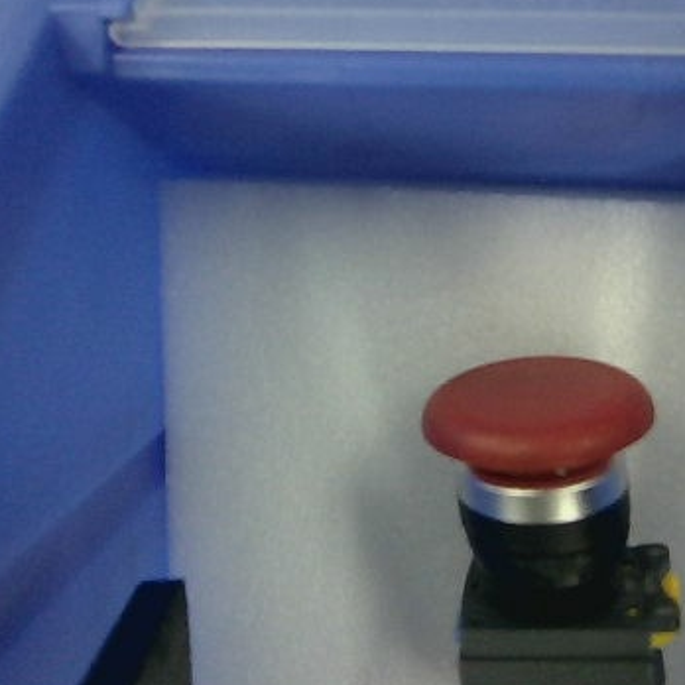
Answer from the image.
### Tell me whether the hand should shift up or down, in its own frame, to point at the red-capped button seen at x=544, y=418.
up

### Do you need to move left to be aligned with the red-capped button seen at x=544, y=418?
no

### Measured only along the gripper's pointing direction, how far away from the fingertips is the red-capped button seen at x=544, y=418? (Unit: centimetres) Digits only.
1.0

